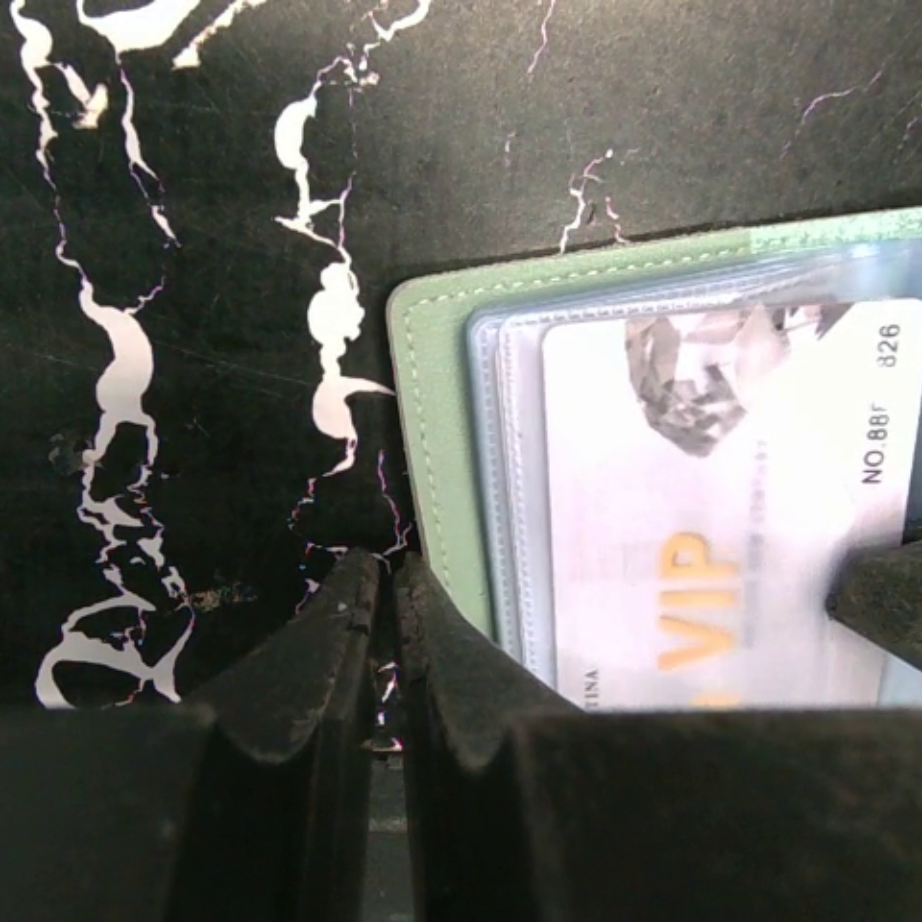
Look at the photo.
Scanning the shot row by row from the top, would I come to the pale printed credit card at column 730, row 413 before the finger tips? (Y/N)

Y.

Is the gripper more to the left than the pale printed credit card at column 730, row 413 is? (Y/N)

Y

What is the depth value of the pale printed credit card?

Approximately 0.130 m.

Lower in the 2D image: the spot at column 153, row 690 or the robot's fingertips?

The spot at column 153, row 690.

